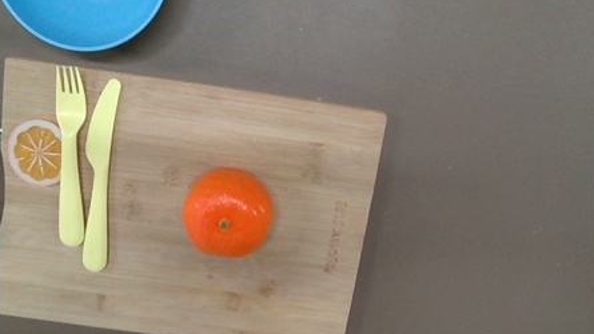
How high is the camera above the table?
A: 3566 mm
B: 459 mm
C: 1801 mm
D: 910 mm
B
